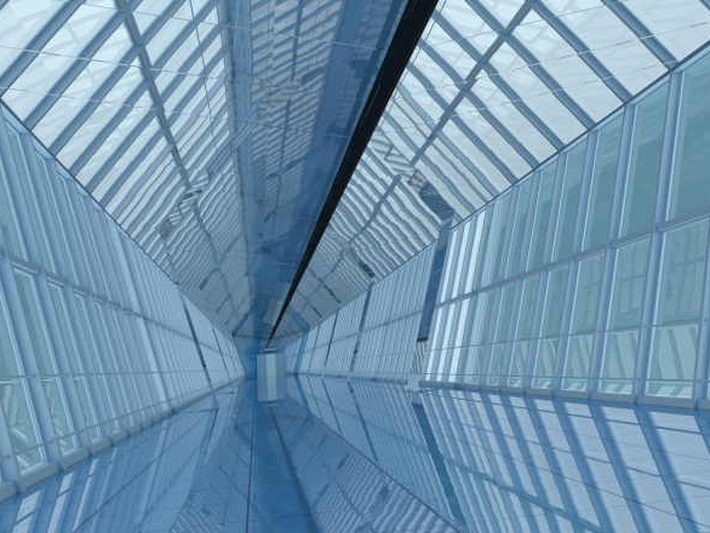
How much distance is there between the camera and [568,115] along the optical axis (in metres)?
16.2

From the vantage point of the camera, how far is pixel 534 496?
6.37 meters

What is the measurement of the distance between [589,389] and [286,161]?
5.67 metres

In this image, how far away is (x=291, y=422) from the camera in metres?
17.1

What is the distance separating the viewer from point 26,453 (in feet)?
67.4

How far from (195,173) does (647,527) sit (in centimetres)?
1354

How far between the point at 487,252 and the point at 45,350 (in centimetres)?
1062

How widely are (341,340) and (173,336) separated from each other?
38.9 metres

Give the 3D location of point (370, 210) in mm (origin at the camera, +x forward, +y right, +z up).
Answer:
(21669, 313, 1177)

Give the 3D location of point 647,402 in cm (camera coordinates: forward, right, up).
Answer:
(1373, 373, -167)

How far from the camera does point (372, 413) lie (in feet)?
57.5

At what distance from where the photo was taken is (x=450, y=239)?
26.8 meters

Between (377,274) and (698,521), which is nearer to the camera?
(698,521)

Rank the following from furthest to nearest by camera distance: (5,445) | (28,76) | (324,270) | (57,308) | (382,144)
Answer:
(324,270), (57,308), (382,144), (28,76), (5,445)

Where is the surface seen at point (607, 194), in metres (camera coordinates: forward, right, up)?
(34.31, 8.41, 2.35)

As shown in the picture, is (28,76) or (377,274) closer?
(28,76)

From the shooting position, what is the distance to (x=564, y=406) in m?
14.8

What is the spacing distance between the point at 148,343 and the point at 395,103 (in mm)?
15099

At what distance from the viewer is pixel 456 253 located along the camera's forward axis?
88.1ft

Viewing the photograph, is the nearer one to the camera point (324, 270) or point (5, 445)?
point (5, 445)

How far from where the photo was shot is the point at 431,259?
119 ft

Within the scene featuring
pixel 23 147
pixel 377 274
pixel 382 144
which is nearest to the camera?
pixel 382 144

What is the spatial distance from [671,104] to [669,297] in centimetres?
1817
